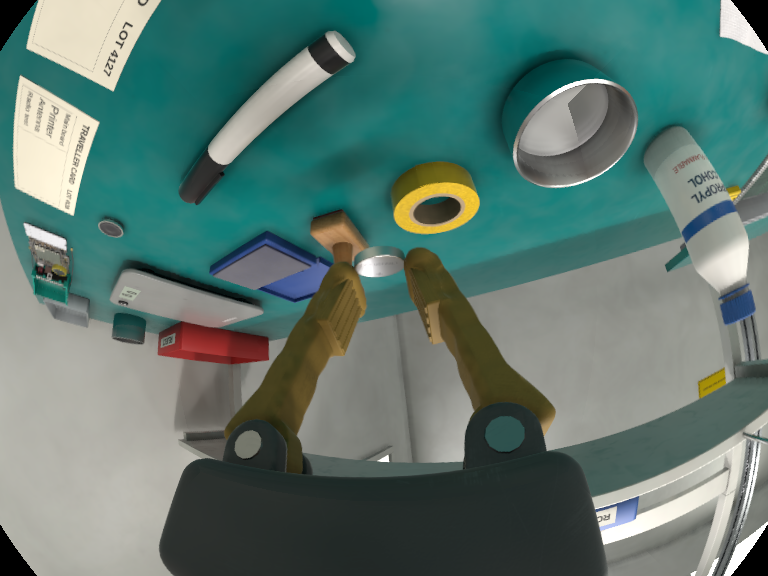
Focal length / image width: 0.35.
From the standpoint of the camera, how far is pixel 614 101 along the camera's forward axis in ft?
0.294

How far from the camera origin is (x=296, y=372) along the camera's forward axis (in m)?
0.085

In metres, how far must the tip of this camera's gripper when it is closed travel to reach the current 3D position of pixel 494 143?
0.113

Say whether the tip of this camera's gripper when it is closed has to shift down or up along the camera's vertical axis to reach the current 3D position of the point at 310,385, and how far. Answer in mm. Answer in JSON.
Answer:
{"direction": "down", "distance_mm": 39}

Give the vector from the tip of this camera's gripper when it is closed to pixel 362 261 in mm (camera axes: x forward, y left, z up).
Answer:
(-15, 10, 8)

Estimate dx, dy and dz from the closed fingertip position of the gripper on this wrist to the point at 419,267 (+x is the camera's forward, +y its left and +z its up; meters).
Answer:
(-0.020, -0.015, 0.005)

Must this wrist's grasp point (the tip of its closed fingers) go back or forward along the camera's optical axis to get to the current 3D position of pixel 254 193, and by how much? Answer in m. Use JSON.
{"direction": "forward", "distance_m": 0.033}

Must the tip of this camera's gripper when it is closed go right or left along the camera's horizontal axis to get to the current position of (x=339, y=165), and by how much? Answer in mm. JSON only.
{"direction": "left", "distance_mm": 28}

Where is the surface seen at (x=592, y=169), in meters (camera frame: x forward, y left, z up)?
(0.131, -0.139, 0.079)

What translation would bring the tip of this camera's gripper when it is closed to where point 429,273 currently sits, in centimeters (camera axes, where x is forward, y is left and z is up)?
(-2.4, -1.9, 0.2)

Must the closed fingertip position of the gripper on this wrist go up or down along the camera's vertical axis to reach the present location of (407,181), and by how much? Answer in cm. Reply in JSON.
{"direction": "up", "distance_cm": 6.5}

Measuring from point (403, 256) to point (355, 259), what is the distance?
22 mm

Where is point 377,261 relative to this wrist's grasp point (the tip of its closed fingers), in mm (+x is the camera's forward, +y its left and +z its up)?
(-14, 3, 8)

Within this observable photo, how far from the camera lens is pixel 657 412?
38.71 inches

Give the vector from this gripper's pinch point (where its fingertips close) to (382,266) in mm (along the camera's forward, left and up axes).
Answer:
(-8, 1, 6)

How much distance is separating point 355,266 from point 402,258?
0.022m

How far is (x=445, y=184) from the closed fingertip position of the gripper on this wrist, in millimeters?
74

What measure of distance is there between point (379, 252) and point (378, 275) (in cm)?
2.2

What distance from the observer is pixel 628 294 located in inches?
51.01

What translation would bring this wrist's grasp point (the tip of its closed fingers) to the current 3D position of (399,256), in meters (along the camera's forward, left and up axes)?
(-0.014, -0.007, 0.010)
